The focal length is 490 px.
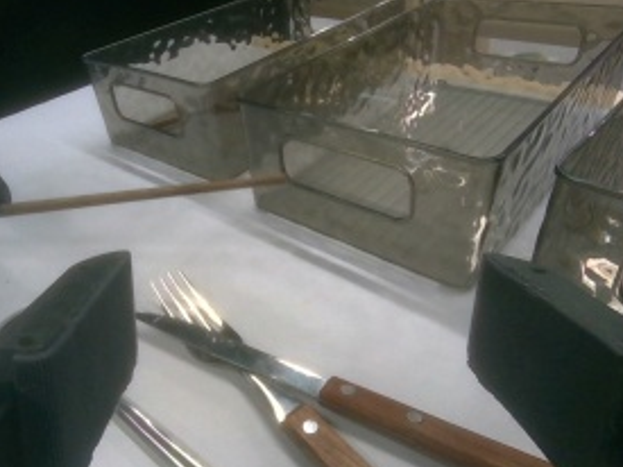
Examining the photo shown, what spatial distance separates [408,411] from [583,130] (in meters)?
0.24

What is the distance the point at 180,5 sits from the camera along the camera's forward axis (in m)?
0.86

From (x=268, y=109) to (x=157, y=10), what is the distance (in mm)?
675

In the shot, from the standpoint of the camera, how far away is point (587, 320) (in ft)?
0.26

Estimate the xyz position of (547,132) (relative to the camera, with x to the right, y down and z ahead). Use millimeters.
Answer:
(116, -50, 260)

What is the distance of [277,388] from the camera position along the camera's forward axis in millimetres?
213

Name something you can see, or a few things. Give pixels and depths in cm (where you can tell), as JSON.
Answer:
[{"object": "chopstick", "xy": [118, 198]}, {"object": "fork", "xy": [202, 316], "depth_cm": 25.3}]

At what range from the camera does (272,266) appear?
283 mm

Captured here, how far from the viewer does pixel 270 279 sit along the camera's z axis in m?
0.27

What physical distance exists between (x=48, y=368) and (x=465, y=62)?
18.62 inches

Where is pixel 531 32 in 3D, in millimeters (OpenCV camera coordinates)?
(176, -162, 424)

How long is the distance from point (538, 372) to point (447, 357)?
0.484 feet

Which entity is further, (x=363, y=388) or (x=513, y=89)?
(x=513, y=89)

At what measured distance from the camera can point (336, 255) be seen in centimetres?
28.8

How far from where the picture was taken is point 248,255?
11.51 inches

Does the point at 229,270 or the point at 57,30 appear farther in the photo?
the point at 57,30

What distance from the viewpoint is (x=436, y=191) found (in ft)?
0.77

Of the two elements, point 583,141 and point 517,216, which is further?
point 517,216
